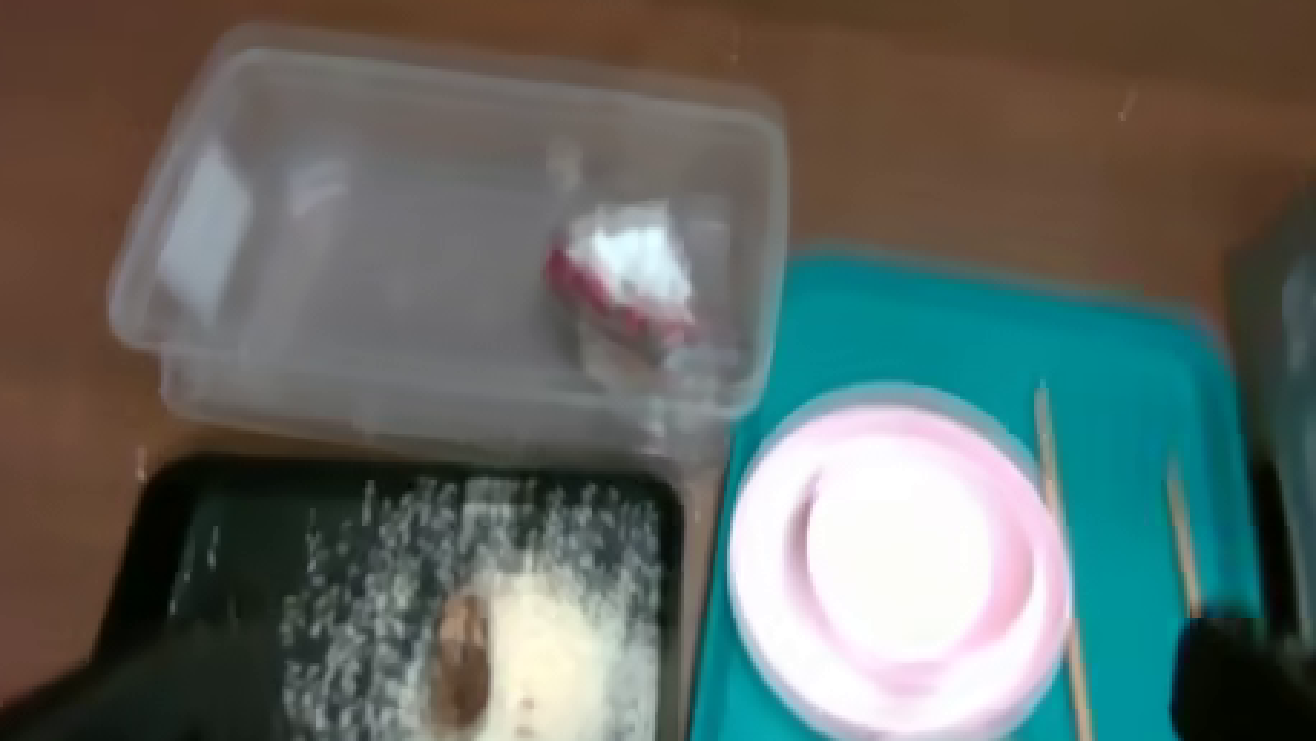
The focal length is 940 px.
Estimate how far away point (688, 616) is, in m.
0.49
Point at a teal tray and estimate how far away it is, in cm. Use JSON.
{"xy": [886, 323], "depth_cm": 59.2}
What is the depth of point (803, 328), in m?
0.58
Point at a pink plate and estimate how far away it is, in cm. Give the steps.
Position in the image: (897, 561)
Endpoints: (730, 597), (1063, 550)
Size in pixels = sqrt((1063 - 730)**2 + (597 - 550)**2) = 336 px
True size ~ 18.7 cm
Depth = focal length * true size / size in pixels = 940 * 18.7 / 336 = 52.3 cm
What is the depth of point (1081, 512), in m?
0.55
